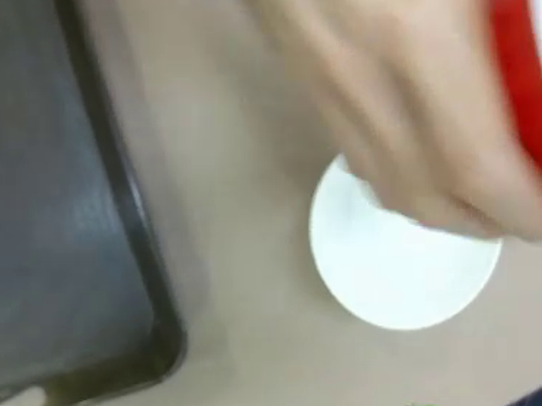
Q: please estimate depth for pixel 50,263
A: 28.9 cm
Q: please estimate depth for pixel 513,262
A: 37.3 cm
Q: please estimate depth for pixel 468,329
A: 36.7 cm
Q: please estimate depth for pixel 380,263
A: 31.7 cm
